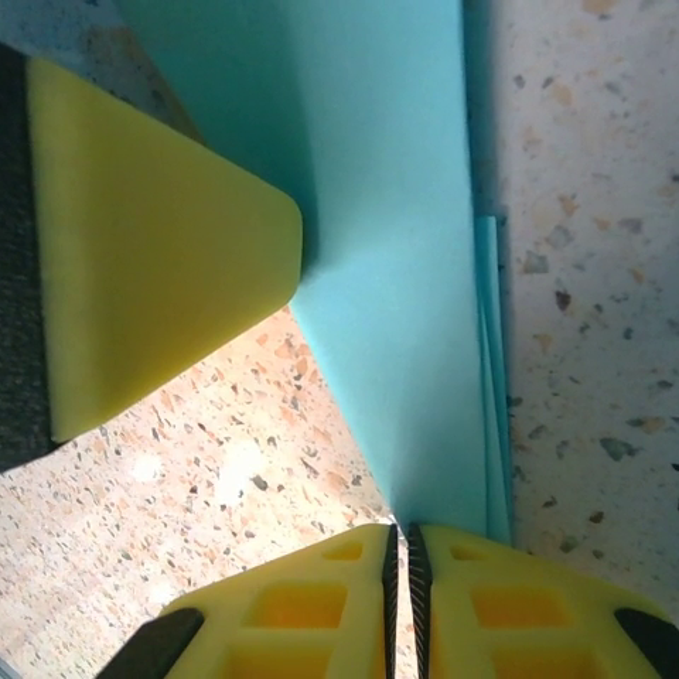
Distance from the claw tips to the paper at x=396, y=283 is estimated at 0.046 m.
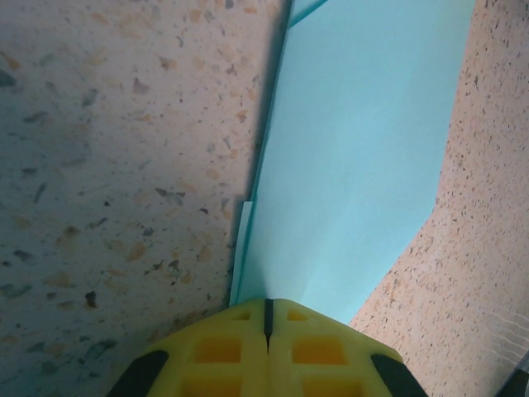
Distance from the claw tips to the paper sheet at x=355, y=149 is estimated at 0.058 m.
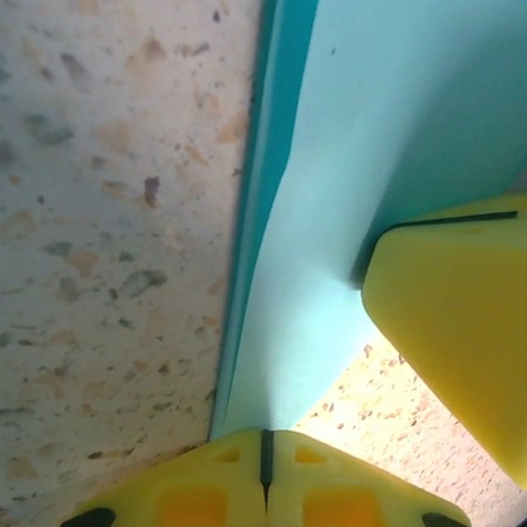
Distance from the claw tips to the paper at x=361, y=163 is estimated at 0.057 m.
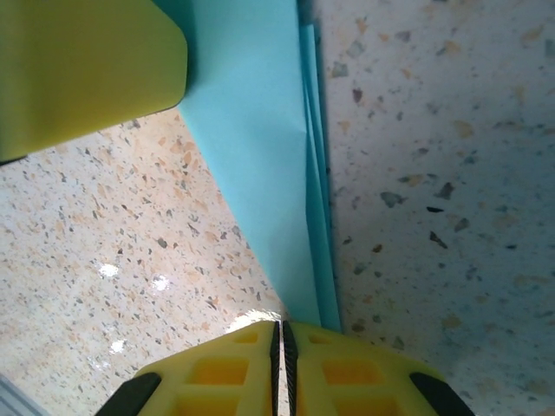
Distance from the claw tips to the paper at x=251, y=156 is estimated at 0.050 m.
